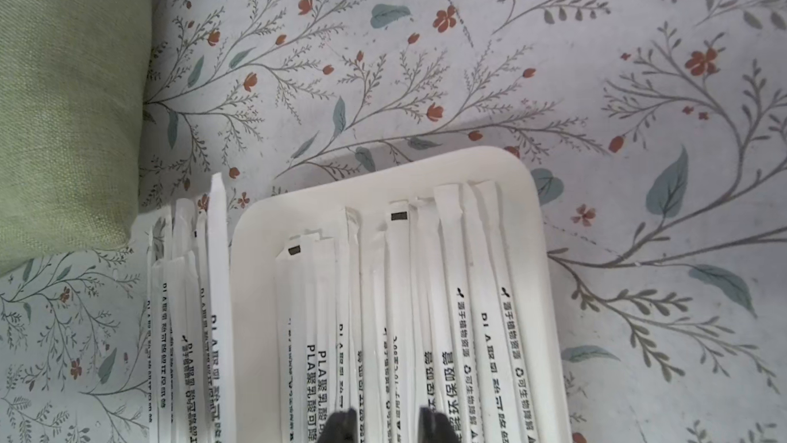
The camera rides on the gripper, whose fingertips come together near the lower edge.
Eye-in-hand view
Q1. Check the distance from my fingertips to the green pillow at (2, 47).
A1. 34.4 centimetres

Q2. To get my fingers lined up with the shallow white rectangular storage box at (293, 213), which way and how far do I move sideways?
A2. Left by 6.2 centimetres

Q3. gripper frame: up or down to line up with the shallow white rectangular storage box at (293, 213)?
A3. Down

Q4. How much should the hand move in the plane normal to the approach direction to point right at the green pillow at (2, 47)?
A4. Left by 26.0 centimetres and up by 6.7 centimetres

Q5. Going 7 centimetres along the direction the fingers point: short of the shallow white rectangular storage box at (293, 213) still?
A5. Yes

